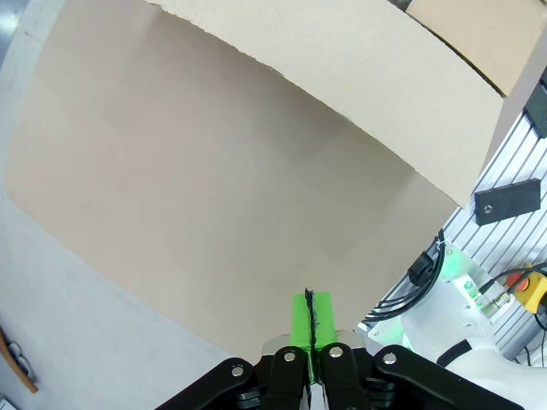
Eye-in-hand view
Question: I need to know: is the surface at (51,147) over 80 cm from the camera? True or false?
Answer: false

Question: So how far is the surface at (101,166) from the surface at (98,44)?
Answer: 16.4 cm

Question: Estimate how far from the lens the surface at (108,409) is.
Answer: 180.7 cm

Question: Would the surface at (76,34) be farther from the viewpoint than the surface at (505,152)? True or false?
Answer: false

